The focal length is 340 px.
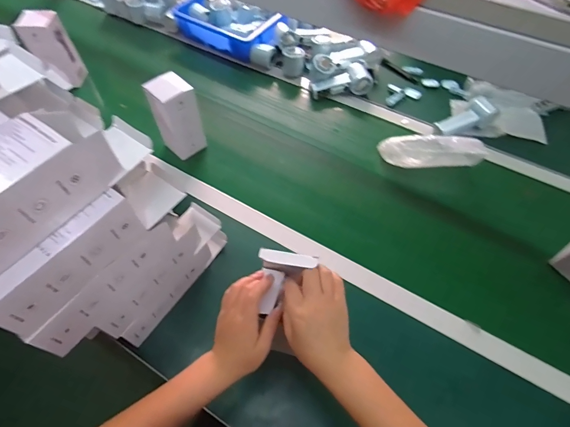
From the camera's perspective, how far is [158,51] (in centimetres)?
119.6

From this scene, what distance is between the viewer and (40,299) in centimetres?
34.0

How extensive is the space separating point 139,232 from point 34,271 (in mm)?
115

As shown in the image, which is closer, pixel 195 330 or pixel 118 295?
pixel 118 295

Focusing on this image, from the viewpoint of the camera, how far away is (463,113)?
2.721ft

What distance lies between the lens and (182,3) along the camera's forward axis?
3.417 feet

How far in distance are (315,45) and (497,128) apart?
1.734 feet

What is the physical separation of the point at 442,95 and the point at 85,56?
1.252 metres

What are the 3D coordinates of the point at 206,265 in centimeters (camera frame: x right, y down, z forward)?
(-14.5, 9.6, 62.0)

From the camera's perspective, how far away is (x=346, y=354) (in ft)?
1.170

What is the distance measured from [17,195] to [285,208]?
1.834 ft

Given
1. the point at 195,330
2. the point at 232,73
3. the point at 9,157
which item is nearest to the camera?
the point at 9,157

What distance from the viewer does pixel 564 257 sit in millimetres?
620

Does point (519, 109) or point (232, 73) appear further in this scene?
point (232, 73)

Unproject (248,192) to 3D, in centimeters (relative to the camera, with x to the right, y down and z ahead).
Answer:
(-8.6, -4.8, 78.9)

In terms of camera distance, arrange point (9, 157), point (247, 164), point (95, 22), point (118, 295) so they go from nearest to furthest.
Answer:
point (9, 157) < point (118, 295) < point (247, 164) < point (95, 22)

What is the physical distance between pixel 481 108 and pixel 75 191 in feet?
2.830

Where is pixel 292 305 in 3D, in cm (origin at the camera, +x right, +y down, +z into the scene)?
(0.8, 10.1, 37.1)

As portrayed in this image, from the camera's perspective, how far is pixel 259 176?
78.3 centimetres

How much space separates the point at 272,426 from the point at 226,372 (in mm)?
168

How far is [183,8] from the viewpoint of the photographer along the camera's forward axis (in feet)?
3.395

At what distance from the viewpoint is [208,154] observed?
0.783 m
